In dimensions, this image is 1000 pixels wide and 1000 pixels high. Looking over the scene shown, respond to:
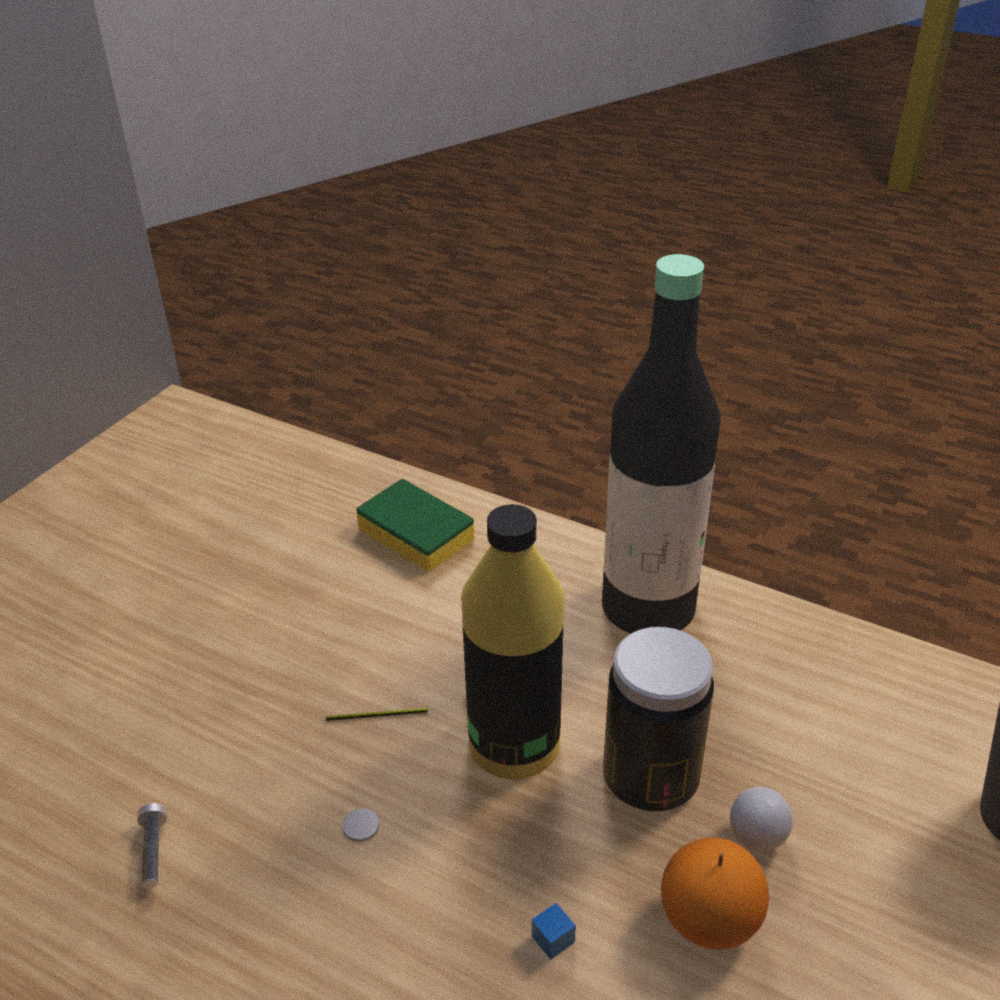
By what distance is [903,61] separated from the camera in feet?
13.841

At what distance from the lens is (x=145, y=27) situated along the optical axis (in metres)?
2.902

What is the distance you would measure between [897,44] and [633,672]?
439.9 centimetres

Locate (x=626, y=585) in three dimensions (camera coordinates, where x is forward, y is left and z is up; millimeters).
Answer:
(852, -96, -65)

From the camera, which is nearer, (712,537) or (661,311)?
(661,311)

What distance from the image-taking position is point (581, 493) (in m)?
2.205

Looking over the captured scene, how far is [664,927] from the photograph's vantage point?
68.5cm

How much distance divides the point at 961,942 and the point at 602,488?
1571 mm

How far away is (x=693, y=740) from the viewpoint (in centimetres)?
70.7

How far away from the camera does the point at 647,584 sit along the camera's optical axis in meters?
0.842

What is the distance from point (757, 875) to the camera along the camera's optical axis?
65.4 cm

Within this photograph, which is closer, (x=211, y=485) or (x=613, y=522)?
(x=613, y=522)

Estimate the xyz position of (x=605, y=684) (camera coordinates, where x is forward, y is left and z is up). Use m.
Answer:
(0.839, -0.079, -0.138)

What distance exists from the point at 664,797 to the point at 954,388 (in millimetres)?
2008

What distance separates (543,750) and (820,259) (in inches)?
97.93

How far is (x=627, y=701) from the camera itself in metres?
0.696

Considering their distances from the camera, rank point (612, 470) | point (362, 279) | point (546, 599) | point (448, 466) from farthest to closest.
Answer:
point (362, 279) → point (448, 466) → point (612, 470) → point (546, 599)
